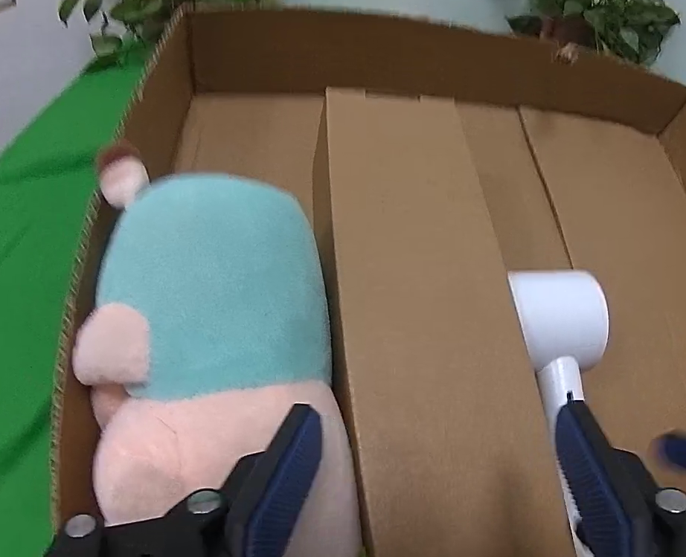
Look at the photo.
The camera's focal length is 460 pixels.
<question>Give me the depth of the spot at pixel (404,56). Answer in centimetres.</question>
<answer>~31.2 centimetres</answer>
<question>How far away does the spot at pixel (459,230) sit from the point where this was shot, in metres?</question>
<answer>~0.208 metres</answer>
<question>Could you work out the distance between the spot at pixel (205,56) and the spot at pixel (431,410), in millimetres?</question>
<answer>~284 millimetres</answer>
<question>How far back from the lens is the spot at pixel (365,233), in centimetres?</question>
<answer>~20.0 centimetres</answer>
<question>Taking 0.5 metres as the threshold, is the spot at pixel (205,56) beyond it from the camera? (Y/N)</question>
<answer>N</answer>
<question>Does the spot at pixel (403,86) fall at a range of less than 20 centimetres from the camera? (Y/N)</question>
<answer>N</answer>
